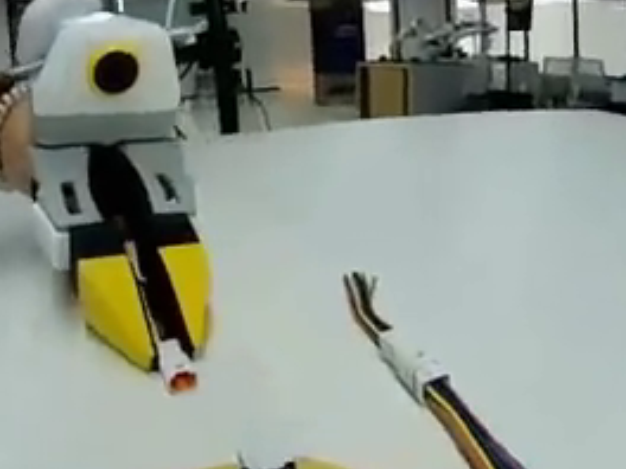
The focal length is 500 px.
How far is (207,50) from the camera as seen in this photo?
0.801 metres

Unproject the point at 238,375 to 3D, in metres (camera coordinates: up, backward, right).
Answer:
(-0.050, -0.173, -0.026)

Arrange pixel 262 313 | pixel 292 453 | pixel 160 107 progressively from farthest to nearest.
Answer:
1. pixel 160 107
2. pixel 262 313
3. pixel 292 453

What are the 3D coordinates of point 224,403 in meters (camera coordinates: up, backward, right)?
(-0.056, -0.157, -0.029)

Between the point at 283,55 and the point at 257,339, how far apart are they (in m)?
5.906

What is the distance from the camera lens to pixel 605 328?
0.187 metres

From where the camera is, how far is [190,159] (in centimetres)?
54.7

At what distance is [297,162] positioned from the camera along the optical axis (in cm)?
49.4

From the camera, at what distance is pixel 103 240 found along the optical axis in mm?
194

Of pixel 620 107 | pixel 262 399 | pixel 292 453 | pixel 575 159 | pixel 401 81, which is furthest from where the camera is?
pixel 401 81

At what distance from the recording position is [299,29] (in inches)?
222.69

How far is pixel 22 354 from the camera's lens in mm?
182

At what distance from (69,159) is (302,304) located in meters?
0.135

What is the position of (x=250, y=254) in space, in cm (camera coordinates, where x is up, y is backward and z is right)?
(-1.1, -27.9, -3.5)

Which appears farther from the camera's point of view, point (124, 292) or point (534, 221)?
point (534, 221)

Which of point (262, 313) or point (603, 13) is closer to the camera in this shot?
point (262, 313)

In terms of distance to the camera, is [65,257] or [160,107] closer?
[65,257]

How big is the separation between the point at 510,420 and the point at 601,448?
3.2cm

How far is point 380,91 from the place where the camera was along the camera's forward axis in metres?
5.059

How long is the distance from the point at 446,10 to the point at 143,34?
685.2 cm

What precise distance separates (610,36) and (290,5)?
386.1cm

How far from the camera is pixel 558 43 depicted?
530.3 cm

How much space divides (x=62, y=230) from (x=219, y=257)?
3.93 inches
